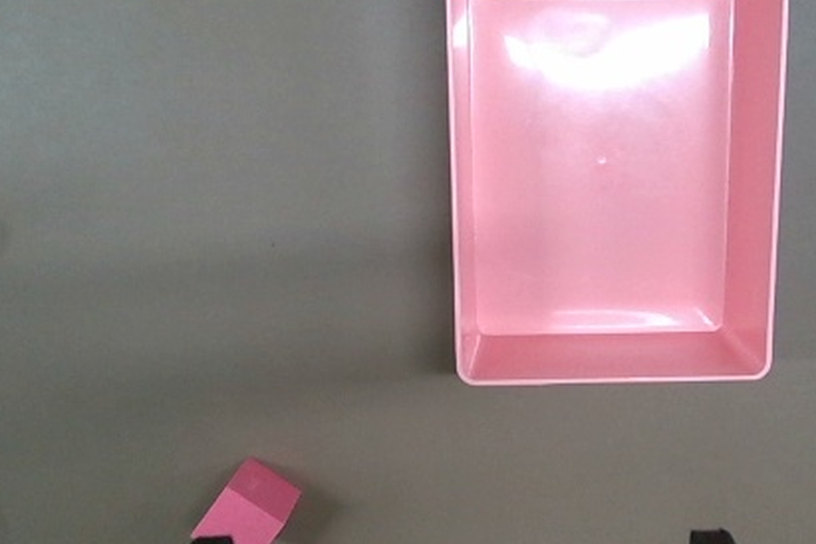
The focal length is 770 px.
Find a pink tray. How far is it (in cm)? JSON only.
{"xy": [618, 66], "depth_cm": 63.7}
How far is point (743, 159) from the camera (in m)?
0.626
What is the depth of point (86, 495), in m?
0.714
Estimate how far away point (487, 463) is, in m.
0.709
